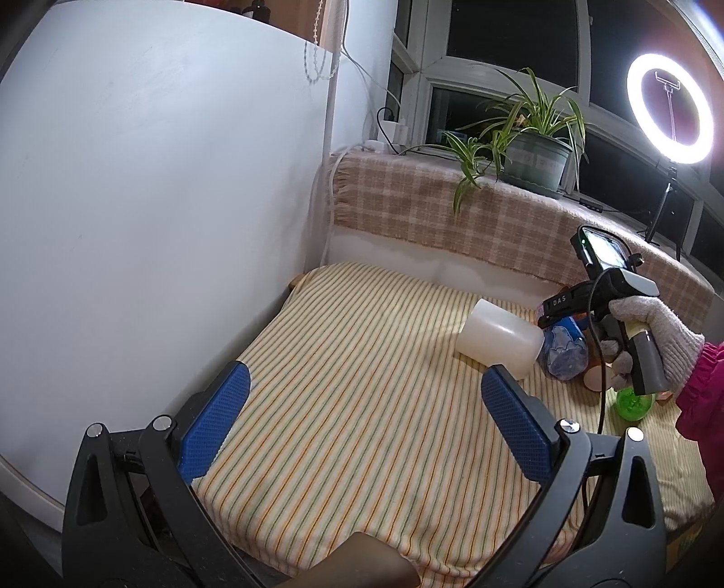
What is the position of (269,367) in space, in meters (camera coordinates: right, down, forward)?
(-0.104, 0.090, 0.293)

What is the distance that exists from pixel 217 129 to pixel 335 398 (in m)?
0.316

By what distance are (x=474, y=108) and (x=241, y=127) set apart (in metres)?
1.057

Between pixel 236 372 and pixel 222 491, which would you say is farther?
pixel 222 491

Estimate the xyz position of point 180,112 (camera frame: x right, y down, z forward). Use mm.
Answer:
(-174, -168, 185)

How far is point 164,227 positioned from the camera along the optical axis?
22.1 centimetres

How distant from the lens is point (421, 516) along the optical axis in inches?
6.49

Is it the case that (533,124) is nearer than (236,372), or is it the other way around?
(236,372)

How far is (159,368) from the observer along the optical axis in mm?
246

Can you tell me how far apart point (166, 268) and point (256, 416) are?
17.6cm

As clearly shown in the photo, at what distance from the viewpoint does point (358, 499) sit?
0.584ft

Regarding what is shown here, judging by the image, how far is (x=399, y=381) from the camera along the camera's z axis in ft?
0.962

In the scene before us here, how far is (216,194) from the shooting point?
27.4cm

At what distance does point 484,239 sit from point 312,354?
331 millimetres

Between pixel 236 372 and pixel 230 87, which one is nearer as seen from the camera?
pixel 236 372

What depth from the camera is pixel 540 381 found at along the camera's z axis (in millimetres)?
300

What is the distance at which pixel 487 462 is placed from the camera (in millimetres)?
209

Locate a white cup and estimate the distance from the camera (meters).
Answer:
[498, 339], 0.291 meters
